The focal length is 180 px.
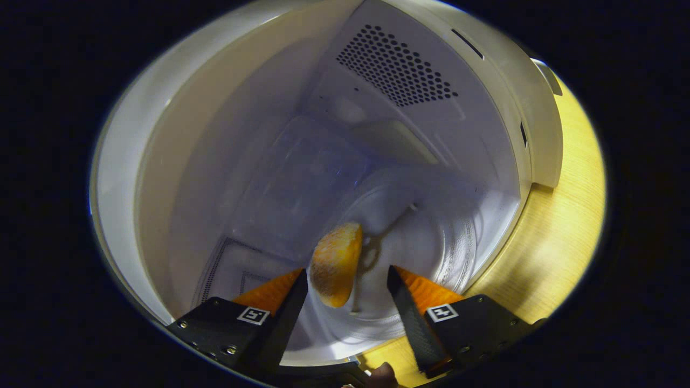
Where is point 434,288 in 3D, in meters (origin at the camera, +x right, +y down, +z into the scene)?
(0.057, 0.066, 0.087)

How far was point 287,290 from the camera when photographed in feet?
0.313

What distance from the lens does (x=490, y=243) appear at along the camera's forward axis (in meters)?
0.098

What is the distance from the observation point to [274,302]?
0.253 feet

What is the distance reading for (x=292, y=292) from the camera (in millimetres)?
94

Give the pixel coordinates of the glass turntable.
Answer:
(431, 258)

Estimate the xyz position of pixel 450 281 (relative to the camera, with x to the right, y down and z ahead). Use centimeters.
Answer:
(8.6, 7.7, 10.7)

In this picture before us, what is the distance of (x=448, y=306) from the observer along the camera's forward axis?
0.058 m

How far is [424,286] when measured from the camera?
3.59 inches

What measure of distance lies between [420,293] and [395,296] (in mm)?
32

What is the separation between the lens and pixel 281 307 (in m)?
0.073

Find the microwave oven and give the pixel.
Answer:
[161, 161]

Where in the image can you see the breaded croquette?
(334, 264)

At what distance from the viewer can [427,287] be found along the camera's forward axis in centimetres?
8.9
